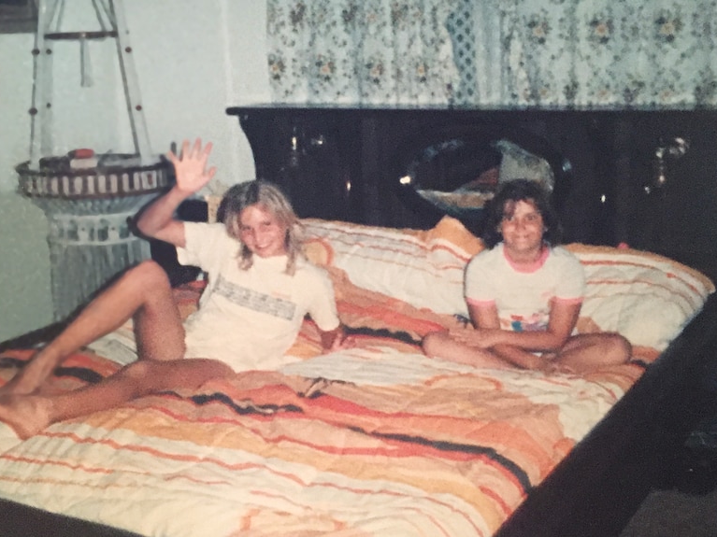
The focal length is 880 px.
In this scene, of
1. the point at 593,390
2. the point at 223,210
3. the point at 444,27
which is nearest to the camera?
the point at 593,390

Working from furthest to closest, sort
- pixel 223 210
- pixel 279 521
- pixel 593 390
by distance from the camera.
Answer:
pixel 223 210 → pixel 593 390 → pixel 279 521

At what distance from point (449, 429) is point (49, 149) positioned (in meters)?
2.41

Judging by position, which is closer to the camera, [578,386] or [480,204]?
[578,386]

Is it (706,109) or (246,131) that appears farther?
(246,131)

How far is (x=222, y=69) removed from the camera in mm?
3630

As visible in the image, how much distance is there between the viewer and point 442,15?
297 centimetres

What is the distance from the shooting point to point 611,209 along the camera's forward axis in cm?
278

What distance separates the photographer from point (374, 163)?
315cm

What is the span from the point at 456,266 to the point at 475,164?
0.42 meters

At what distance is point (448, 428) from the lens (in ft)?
6.11

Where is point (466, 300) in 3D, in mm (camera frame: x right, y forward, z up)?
(313, 2555, -92)

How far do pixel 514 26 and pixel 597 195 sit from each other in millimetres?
615

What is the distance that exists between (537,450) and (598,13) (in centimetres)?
154

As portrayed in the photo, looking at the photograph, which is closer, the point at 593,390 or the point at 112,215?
the point at 593,390

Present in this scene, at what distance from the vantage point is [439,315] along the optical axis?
272cm

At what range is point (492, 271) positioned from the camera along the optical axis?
249 cm

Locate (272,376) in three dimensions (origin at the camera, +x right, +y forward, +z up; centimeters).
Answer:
(-21, 218, -27)

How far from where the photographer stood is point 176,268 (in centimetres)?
340

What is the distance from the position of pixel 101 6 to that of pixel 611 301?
247cm

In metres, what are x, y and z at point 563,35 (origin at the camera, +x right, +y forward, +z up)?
(0.65, 2.79, 0.74)

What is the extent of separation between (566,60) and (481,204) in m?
0.54

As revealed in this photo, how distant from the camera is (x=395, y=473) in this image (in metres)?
1.65
